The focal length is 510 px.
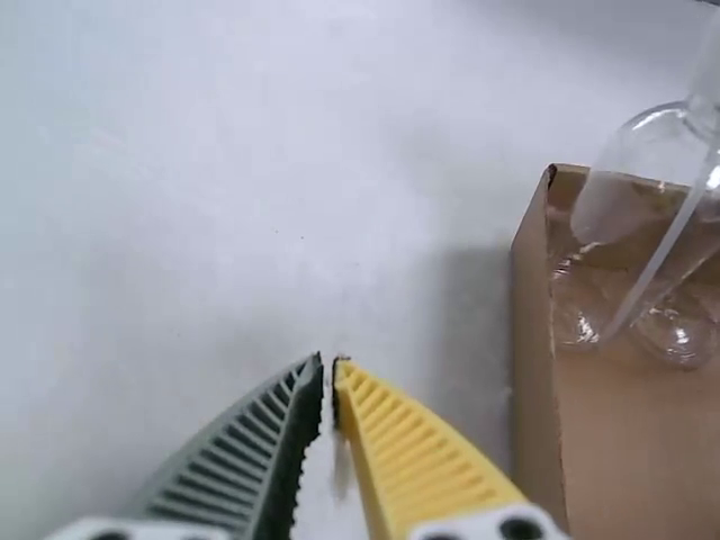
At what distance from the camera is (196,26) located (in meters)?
0.24

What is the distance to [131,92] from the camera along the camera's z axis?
0.22m

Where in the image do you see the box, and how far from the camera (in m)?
(613, 371), 0.182 m

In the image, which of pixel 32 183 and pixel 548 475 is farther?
pixel 32 183

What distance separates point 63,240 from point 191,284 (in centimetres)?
5.0

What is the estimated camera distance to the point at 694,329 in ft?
0.63

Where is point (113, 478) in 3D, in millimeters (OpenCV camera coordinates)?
(-72, 64, 155)

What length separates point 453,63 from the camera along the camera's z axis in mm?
245

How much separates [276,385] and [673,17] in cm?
29.4

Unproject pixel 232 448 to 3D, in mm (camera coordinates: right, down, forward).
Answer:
(-22, 33, 94)

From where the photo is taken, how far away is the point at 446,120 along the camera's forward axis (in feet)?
0.75

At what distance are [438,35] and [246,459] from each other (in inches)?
8.97

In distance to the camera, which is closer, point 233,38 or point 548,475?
point 548,475

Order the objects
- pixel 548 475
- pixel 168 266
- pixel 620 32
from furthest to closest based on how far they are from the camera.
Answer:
pixel 620 32 → pixel 168 266 → pixel 548 475

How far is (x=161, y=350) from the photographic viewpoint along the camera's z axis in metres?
0.17

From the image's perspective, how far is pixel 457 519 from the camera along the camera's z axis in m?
0.08

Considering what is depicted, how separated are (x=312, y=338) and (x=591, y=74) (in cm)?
19.0

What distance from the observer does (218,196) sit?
20.0cm
